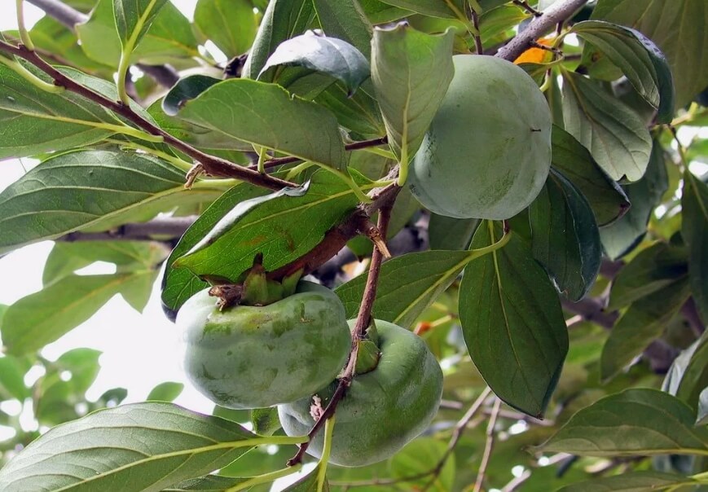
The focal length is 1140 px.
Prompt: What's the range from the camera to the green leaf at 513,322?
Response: Around 19.4 inches

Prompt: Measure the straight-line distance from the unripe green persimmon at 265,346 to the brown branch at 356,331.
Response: Around 2.2 inches

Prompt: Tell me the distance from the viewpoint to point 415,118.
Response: Around 14.8 inches

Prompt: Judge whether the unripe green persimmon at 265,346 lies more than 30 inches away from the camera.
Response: No

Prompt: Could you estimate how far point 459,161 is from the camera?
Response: Around 15.4 inches

